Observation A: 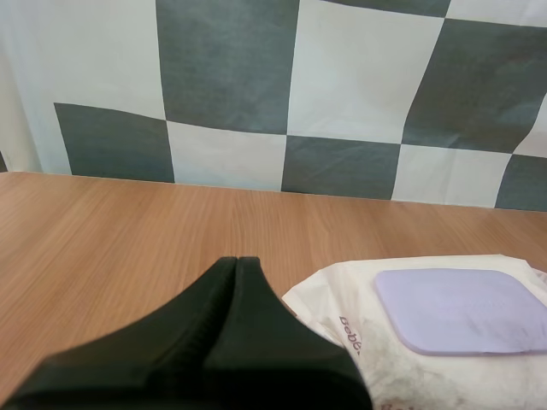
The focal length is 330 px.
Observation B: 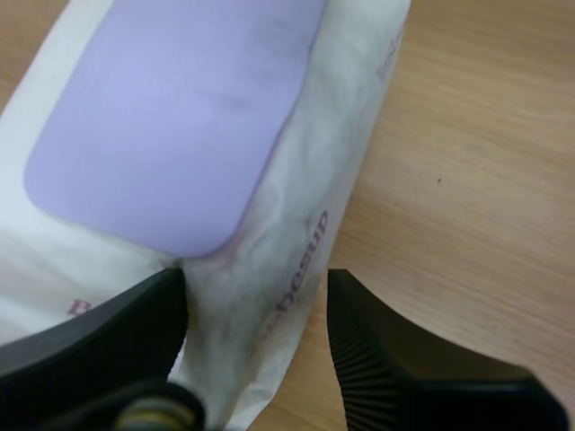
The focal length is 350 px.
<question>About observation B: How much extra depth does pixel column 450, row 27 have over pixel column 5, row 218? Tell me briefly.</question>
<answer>Just about 129 millimeters.</answer>
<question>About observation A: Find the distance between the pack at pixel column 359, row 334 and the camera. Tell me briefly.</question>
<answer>204 millimeters from the camera.</answer>
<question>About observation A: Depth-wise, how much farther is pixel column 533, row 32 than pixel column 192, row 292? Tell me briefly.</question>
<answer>Estimated 260 millimeters.</answer>
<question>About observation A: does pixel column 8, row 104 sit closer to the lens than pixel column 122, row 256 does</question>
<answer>No</answer>
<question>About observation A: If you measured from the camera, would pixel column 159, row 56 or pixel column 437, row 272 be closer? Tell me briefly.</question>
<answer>Pixel column 437, row 272 is nearer.</answer>
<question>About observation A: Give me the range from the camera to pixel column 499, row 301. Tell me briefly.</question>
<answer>Roughly 209 millimeters from the viewpoint.</answer>
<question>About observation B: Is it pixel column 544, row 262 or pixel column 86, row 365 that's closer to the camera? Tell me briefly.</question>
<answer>That would be pixel column 86, row 365.</answer>
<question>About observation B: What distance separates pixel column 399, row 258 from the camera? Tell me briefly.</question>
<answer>Estimated at 187 millimeters.</answer>
